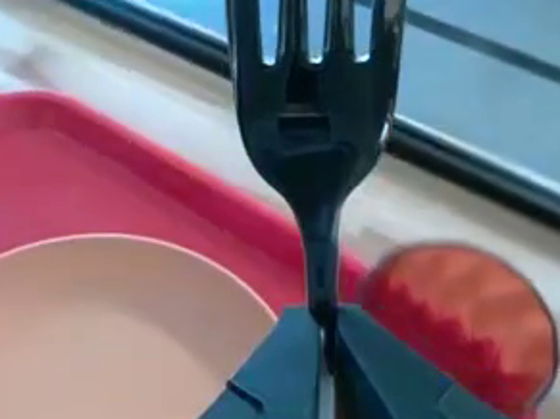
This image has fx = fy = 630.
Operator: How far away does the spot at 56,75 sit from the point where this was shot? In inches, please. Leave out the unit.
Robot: 20.6
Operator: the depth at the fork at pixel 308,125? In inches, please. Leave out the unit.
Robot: 4.1
